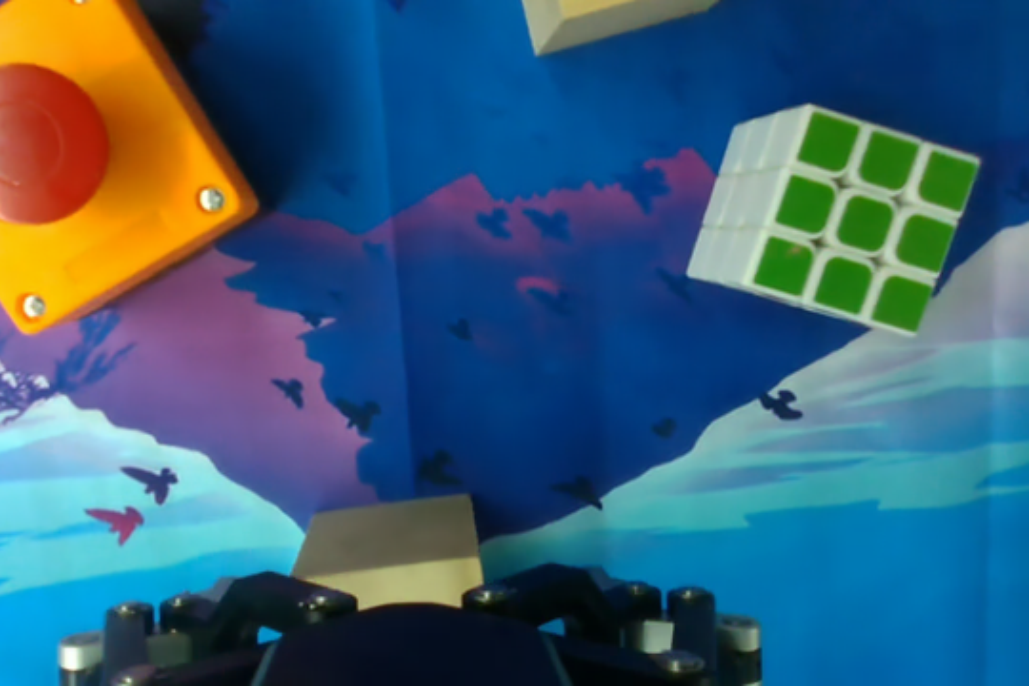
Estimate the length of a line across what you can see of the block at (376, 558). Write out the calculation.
Physical size ≈ 5.7 cm
Endpoints: (293, 568), (477, 548)
Size in pixels = sqrt((477 - 293)^2 + (568 - 548)^2) = 185 px
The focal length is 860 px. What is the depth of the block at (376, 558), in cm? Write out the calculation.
Distance = focal length * physical size / size in pixels = 860 * 5.7 / 185 = 26.5 cm
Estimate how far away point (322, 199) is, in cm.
30.1
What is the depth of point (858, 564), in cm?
32.3
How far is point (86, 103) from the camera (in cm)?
21.6
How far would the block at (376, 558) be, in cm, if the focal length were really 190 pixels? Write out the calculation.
Distance = focal length * physical size / size in pixels = 190 * 5.7 / 185 = 5.9 cm
